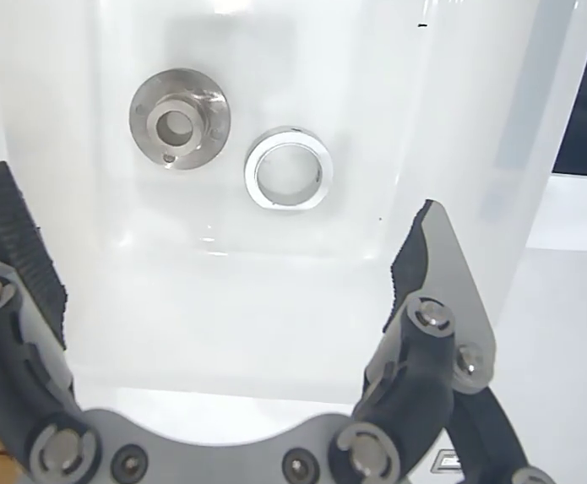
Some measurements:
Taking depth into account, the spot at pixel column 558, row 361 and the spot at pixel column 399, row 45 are 1.279 m apart.
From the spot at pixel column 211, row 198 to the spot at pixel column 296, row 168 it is 0.053 m.
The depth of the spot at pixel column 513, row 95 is 0.232 m.
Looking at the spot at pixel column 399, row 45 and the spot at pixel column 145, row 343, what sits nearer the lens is the spot at pixel column 399, row 45.
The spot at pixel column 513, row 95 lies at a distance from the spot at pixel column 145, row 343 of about 0.278 m.
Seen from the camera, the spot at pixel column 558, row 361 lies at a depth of 1.234 m.
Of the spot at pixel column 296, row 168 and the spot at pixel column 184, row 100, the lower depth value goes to the spot at pixel column 184, row 100.
